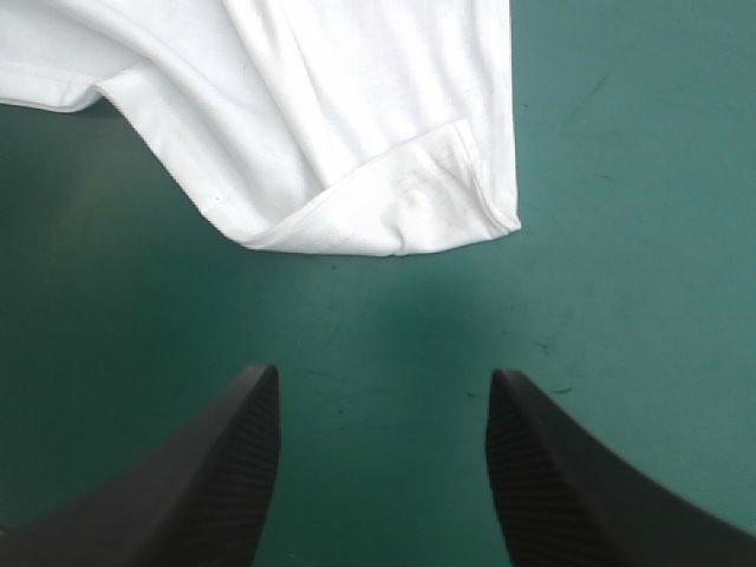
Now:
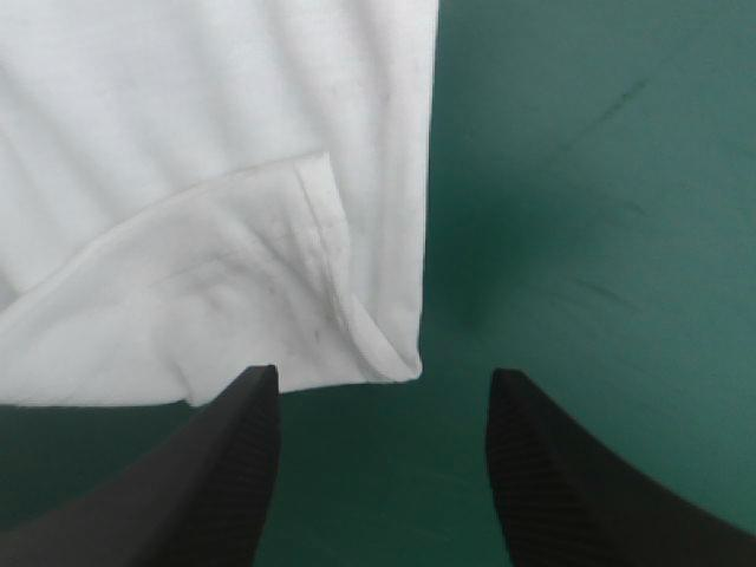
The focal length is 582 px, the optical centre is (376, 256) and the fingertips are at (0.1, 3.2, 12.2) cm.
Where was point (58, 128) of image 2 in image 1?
[342, 119]
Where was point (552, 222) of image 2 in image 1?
[574, 145]
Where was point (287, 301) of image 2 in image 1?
[448, 196]
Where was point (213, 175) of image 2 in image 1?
[412, 136]
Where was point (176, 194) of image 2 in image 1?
[395, 147]
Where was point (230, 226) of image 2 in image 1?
[421, 156]
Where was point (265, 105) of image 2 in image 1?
[435, 102]
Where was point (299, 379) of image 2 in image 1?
[456, 238]
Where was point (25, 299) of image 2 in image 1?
[327, 191]
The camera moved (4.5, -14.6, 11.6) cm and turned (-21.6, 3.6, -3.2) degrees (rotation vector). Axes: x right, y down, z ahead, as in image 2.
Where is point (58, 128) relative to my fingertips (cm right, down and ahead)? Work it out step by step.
Same point in image 1: (342, 119)
Lens distortion: small
With the camera's turn undone = (342, 119) rotated by (21.6, -3.6, 3.2) degrees = (311, -154)
Disparity in y = -154 - 128 = -282 px
Pixels from centre = -154 - 256 = -410 px
Depth = (focal length × move down - pixels from centre × move ahead) / disparity = (582 × (-14.6) - (-410) × 11.6) / (-282) = (-8497.2 - (-4756)) / (-282) = -3741.2 / (-282) = 13.3 cm
Right of the camera = (x - centre x) × depth / focal length = (58 - 376) × 13.3 / 582 = -7.3 cm
Down from the camera = (y - centre y) × depth / focal length = (128 - 256) × 13.3 / 582 = -2.9 cm
From the fingertips = (right, down, depth) - fingertips = (-7.3, -2.9, 13.3) - (0.1, 3.2, 12.2) = (-7.4, -6.1, 1.1) cm
Would the fingertips close on that exact spot? no
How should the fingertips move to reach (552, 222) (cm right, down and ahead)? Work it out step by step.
Same point in image 1: (574, 145)
Lens distortion: small
With the camera's turn undone = (574, 145) rotated by (21.6, -3.6, 3.2) degrees = (574, -95)
Disparity in y = -95 - 222 = -317 px
Pixels from centre = -95 - 256 = -351 px
Depth = (focal length × move down - pixels from centre × move ahead) / disparity = (582 × (-14.6) - (-351) × 11.6) / (-317) = (-8497.2 - (-4071.6)) / (-317) = -4425.6 / (-317) = 14.0 cm
Right of the camera = (x - centre x) × depth / focal length = (552 - 376) × 14.0 / 582 = 4.2 cm
Down from the camera = (y - centre y) × depth / focal length = (222 - 256) × 14.0 / 582 = -0.8 cm
From the fingertips = (right, down, depth) - fingertips = (4.2, -0.8, 14.0) - (0.1, 3.2, 12.2) = (4.1, -4.0, 1.8) cm
Would the fingertips close on that exact spot? no
